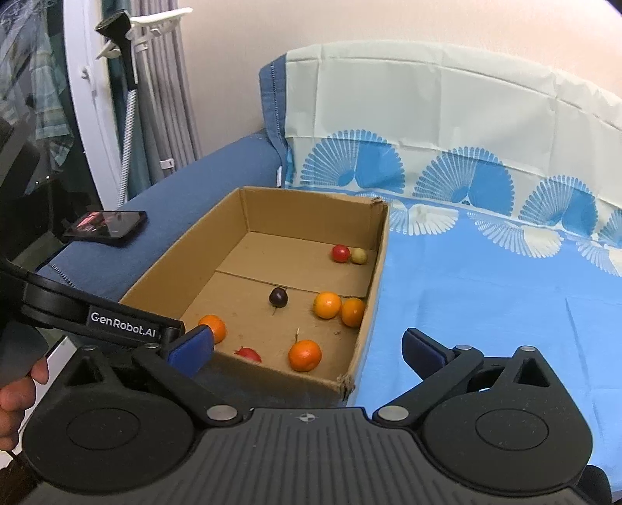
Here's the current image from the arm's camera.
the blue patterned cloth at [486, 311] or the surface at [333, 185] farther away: surface at [333, 185]
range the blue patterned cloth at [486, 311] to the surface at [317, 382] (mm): 350
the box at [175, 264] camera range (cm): 39
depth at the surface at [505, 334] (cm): 37
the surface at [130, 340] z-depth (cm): 13
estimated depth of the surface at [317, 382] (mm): 222
